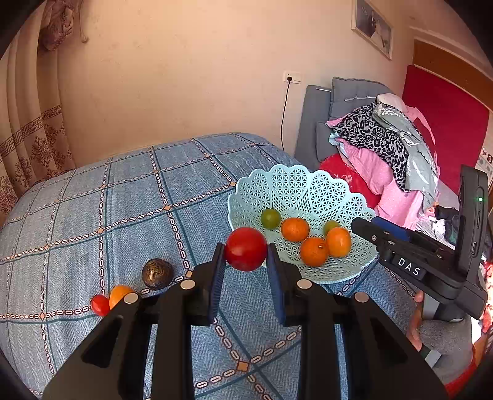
farther item, the red round fruit at 246,249 vs the small red fruit at 98,305 - The small red fruit.
distance from camera to the pale blue lattice basket - 321 millimetres.
true width of the red round fruit at 246,249 - 26 millimetres.
